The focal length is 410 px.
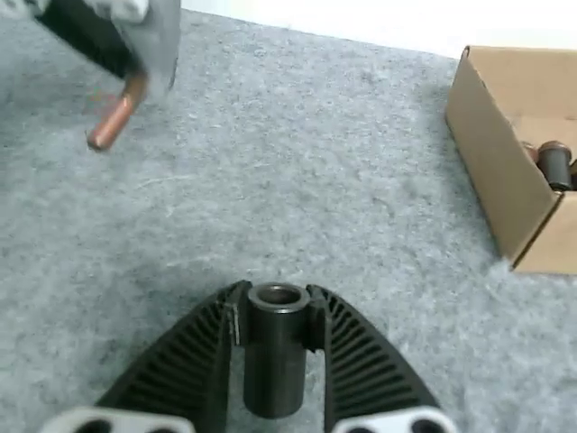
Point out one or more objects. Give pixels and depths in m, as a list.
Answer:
- dark cylindrical sleeve (276,356): 0.111 m

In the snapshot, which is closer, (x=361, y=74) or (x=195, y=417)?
(x=195, y=417)

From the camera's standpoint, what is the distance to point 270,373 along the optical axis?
0.113 m

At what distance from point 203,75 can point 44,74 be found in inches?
4.98

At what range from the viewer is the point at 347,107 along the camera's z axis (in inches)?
12.66

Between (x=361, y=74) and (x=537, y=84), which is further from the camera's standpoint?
(x=361, y=74)

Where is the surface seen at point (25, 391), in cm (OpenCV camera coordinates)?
(-10.5, 6.7, 15.5)

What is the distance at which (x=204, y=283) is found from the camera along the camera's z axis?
194 millimetres

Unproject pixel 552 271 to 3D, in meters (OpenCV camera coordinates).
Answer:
(0.129, 0.027, 0.208)

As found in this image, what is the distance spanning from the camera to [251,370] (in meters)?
0.117

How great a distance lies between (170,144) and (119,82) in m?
0.103

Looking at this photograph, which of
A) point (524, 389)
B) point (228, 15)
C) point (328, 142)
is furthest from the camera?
point (228, 15)

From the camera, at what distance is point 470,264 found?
211 millimetres

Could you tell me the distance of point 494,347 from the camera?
0.178 metres

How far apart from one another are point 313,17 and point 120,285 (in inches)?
13.44

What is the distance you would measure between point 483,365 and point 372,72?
0.901 feet

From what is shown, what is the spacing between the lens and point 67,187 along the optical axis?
0.235 metres

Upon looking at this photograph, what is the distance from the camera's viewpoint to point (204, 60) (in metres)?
0.369
